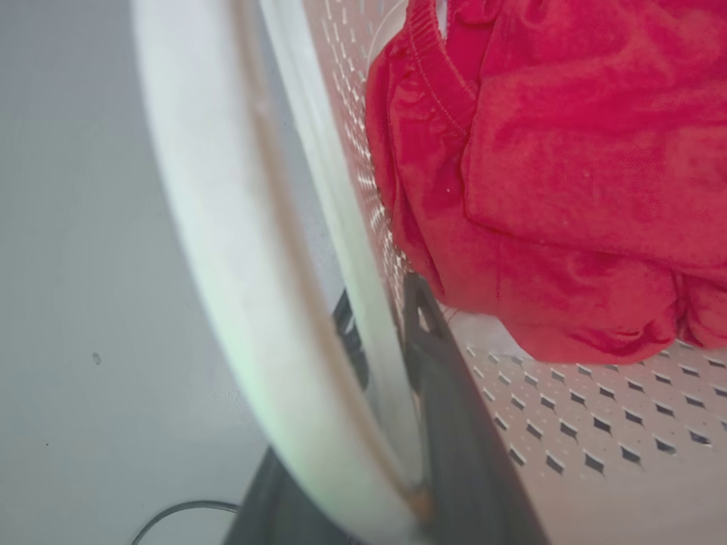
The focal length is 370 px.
the point at (29, 23) vs the point at (675, 102) depth delta:
255 millimeters
the point at (68, 124) depth estimate:
389 millimeters
the point at (688, 41) depth estimate:
151 millimeters
point-to-point distance the point at (33, 68)–the point at (707, 135):
593 millimeters
range delta the point at (33, 68) minus the point at (679, 79):
252 millimeters
the point at (707, 135) observed depth:
143 millimeters
3D distance between the point at (675, 102) and the point at (29, 23):
600 millimeters
Distance (the point at (688, 41), the point at (68, 124)):
513 millimeters
